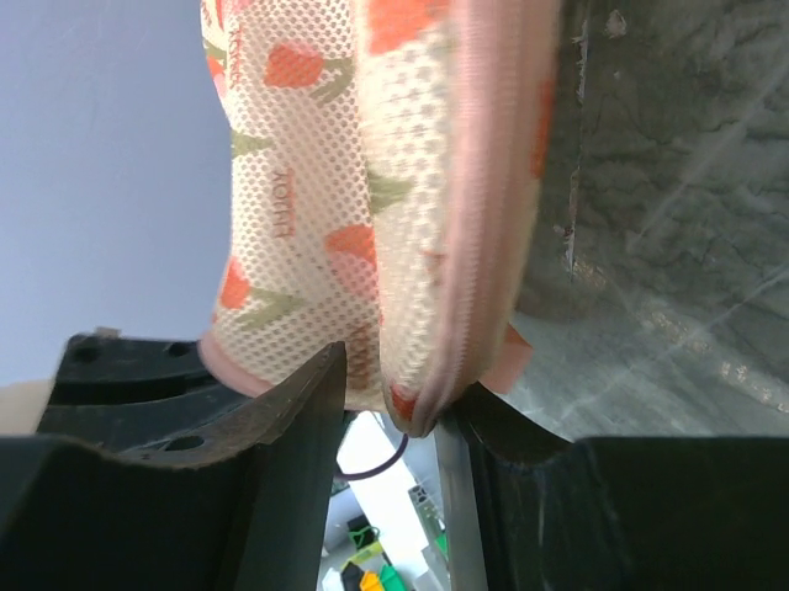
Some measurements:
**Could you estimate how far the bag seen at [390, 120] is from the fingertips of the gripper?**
0.077 m

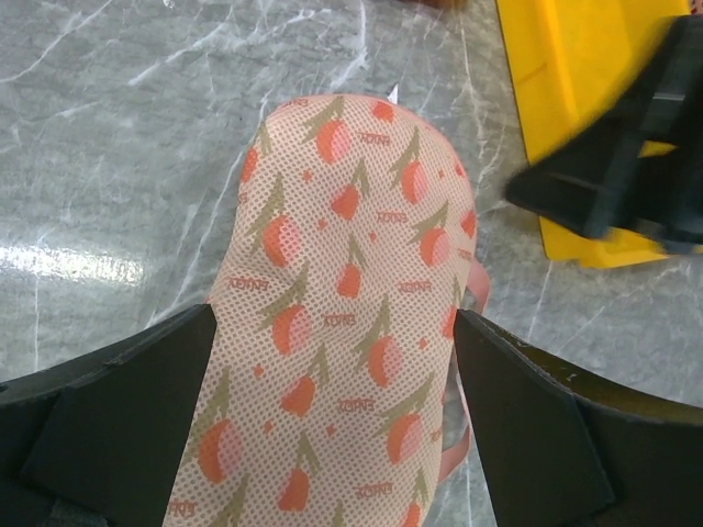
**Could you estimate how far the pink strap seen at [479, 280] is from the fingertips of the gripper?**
0.235 m

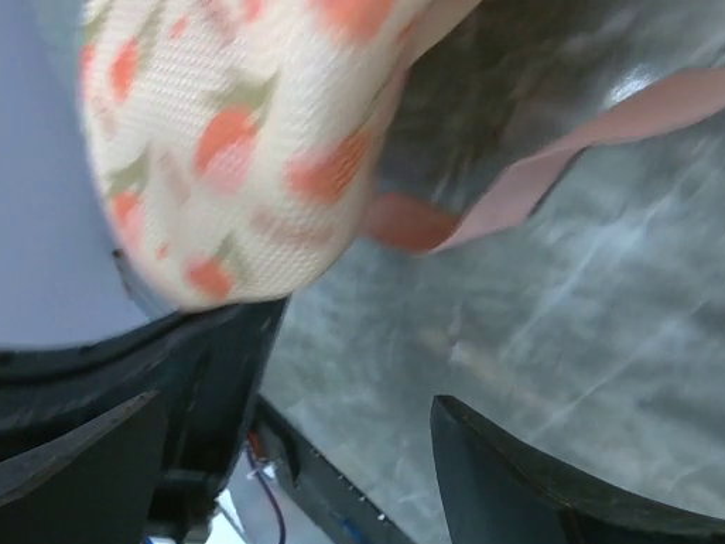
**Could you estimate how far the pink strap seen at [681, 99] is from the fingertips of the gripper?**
0.114 m

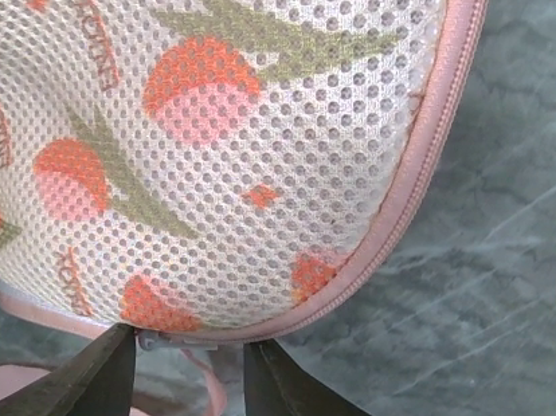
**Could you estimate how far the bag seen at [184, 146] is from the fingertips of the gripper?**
0.057 m

